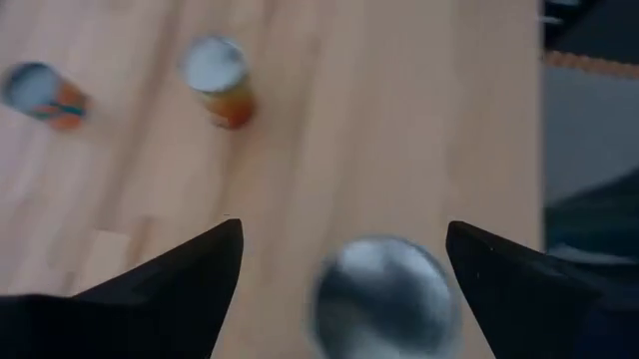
**Question:** For alignment with the peach-label can at (38,93), what lateral step should the arm take?
**Answer:** Left 34.2 cm.

**Question:** Would the gripper still be short of the peach-label can at (38,93) after advancing 40 cm in the direction it points? (Y/N)
**Answer:** N.

